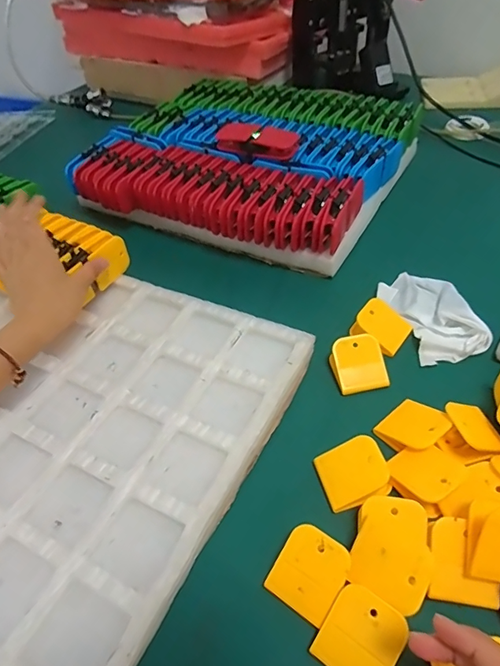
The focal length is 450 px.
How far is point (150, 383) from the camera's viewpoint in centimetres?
44.2

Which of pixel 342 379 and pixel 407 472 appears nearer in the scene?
pixel 407 472

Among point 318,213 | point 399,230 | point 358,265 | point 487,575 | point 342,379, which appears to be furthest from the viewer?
point 399,230

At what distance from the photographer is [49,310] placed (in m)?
0.438

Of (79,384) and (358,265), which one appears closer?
(79,384)

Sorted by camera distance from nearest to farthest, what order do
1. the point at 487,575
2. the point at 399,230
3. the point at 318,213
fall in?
the point at 487,575 < the point at 318,213 < the point at 399,230

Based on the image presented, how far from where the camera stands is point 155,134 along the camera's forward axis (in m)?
0.708

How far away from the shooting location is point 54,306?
1.447 ft

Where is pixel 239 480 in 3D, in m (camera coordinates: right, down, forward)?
(-0.009, 0.124, 0.368)

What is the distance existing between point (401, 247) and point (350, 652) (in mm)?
503

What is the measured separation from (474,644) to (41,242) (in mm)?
468

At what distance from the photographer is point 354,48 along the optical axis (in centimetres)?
86.2

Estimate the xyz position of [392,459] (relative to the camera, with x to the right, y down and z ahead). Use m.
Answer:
(0.119, 0.106, 0.367)

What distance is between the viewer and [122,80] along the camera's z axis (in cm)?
96.0

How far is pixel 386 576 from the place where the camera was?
295 millimetres

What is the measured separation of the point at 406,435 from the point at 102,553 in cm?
26.4

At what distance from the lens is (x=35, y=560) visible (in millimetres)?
325

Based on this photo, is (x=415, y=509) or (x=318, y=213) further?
(x=318, y=213)

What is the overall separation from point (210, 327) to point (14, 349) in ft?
0.611

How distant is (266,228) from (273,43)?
48.6cm

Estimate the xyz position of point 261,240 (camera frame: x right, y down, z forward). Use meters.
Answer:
(0.015, -0.115, 0.561)

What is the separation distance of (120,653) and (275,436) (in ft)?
0.660

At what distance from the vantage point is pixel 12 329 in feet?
1.341
